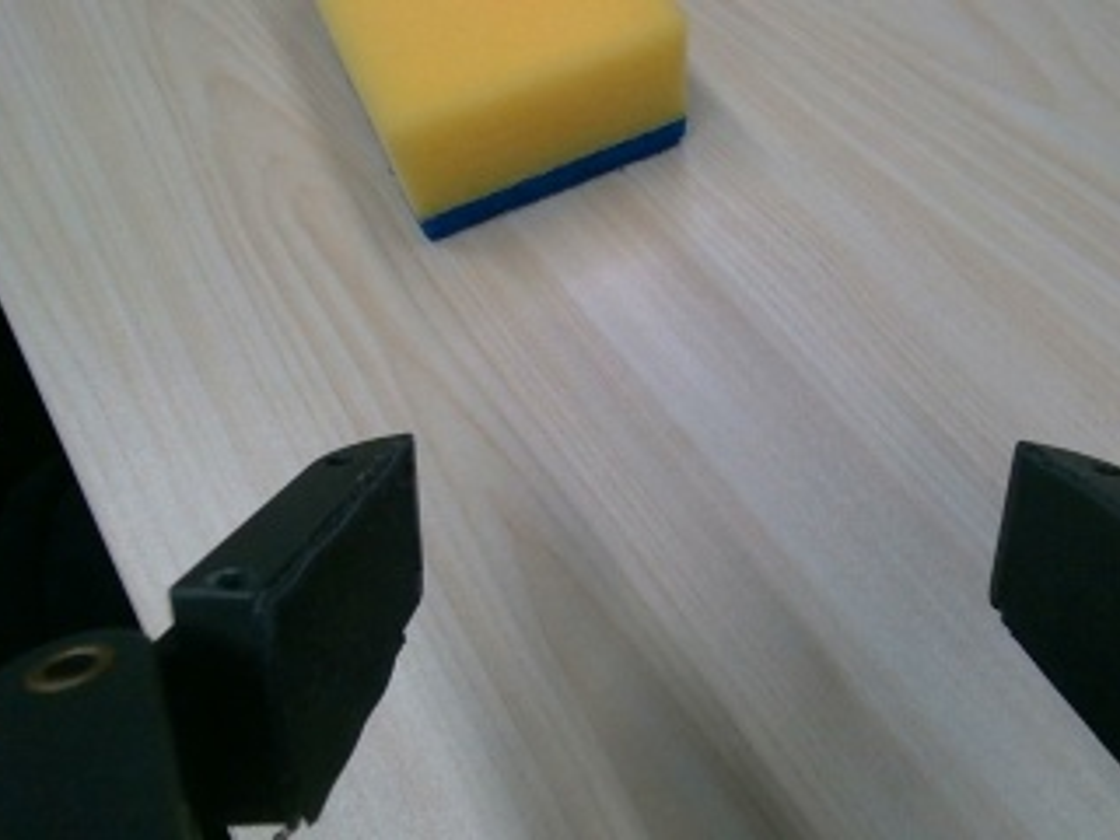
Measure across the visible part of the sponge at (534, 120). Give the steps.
Actual size: about 7.2 cm
Edge pixels: (372, 120), (684, 120)
Size in pixels = 684 - 372 = 312 px
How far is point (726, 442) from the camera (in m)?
0.16
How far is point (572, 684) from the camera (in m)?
0.14
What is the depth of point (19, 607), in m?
0.25
